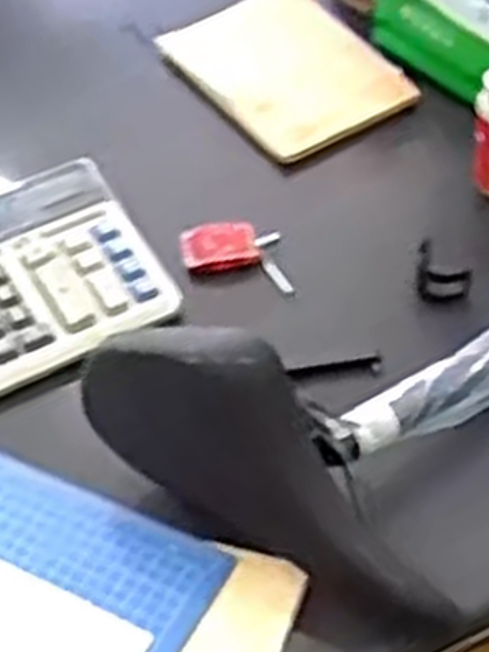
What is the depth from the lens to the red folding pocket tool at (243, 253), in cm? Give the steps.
Opposite edges: (181, 258), (291, 282)
True size across the view ≈ 8.2 cm
Size in pixels = √((291 - 181)² + (282 - 258)²) = 113 px
Focal length ≈ 1250 px
Distance from the camera = focal length · true size / size in pixels = 1250 · 8.2 / 113 = 90.7 cm
